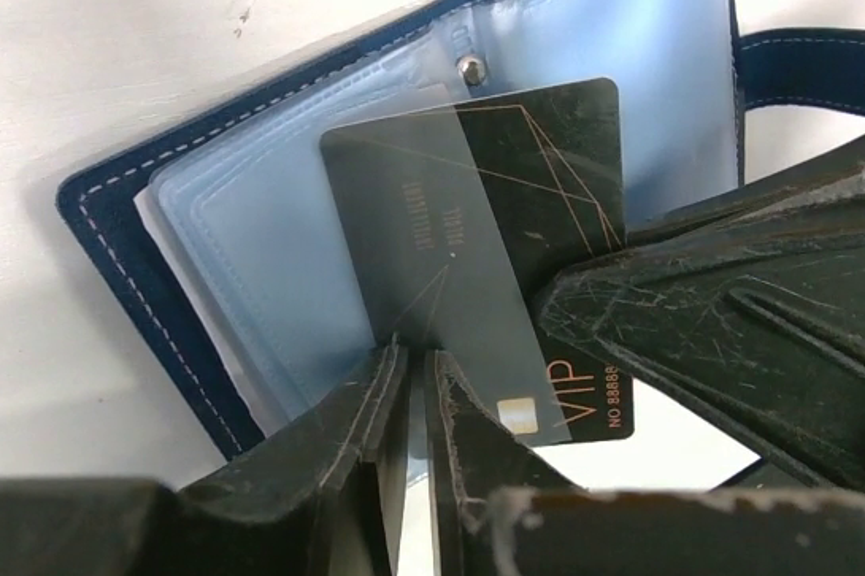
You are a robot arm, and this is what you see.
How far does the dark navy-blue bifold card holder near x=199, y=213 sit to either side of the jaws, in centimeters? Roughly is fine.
Left: 4 cm.
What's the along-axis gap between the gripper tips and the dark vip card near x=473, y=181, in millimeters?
18 mm.
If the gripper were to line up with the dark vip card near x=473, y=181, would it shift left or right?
Right.
